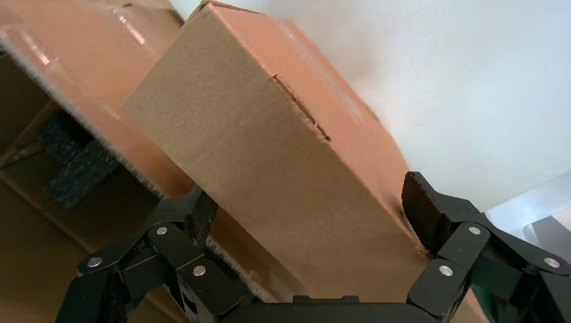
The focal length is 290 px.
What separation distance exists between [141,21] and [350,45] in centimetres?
20.4

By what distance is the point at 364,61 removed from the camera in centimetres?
32.2

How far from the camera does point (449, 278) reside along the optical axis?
0.08 metres

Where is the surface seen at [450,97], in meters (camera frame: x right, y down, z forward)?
(0.189, -0.078, 0.337)

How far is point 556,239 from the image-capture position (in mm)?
720

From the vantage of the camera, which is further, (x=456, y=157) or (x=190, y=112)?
(x=456, y=157)

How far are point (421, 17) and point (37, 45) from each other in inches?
12.52

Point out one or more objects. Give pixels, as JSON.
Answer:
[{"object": "small box", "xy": [283, 154]}]

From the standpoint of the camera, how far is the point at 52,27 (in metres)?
0.17

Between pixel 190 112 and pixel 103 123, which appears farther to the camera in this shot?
pixel 103 123

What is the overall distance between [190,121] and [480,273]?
12.1 cm

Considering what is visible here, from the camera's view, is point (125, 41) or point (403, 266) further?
point (125, 41)

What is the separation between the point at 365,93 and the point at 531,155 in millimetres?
232

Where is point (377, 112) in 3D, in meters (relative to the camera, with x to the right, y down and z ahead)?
(0.109, -0.063, 0.350)

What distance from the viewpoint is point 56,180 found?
0.37m

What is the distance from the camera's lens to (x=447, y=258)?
90 millimetres

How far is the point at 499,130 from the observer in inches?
13.94

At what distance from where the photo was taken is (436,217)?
120 mm
